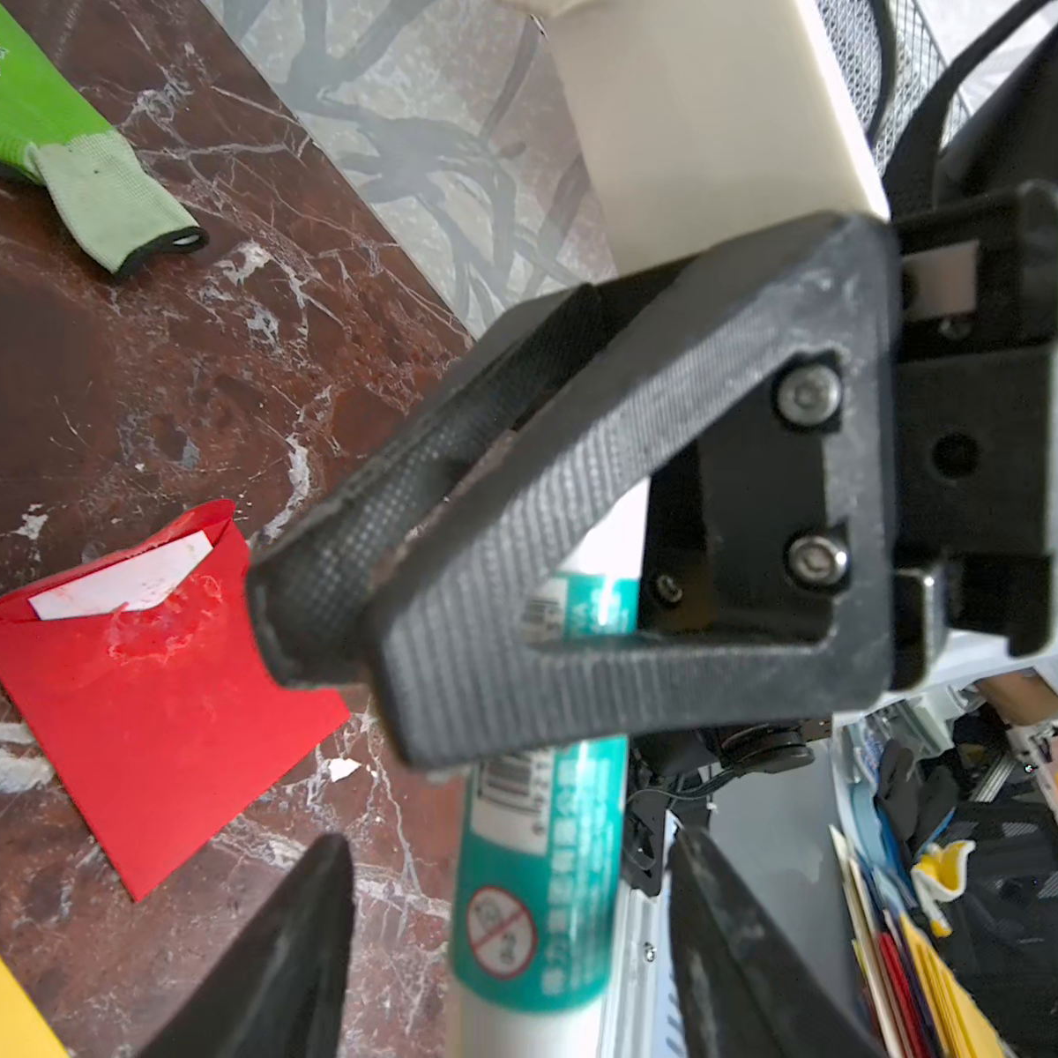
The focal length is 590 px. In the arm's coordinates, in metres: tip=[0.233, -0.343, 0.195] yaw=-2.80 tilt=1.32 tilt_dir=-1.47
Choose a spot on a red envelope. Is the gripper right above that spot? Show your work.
Red envelope: pixel (154, 707)
Spot straight below the gripper: (121, 990)
Error right in the image ≈ -0.025 m (measured parallel to the ground, though from here the point appears right of the landing spot)
Error up in the image ≈ 0.083 m
Image right, in the arm's axes = (cos(yaw), sin(yaw)) = (cos(-2.80), sin(-2.80)) = (-0.942, -0.335)
Image up, in the arm's axes = (-sin(yaw), cos(yaw)) = (0.335, -0.942)
Move = error right × image right + error up × image up = -0.025 × (-0.942, -0.335) + 0.083 × (0.335, -0.942) = (0.051, -0.070) m
New position = tip + move = (0.233, -0.343) + (0.051, -0.070) = (0.284, -0.413) m
Distance to move = √(0.051² + (-0.070)²) = 0.087 m
Lined up (within 0.02 m)? 0.087 ≥ 0.02, so no
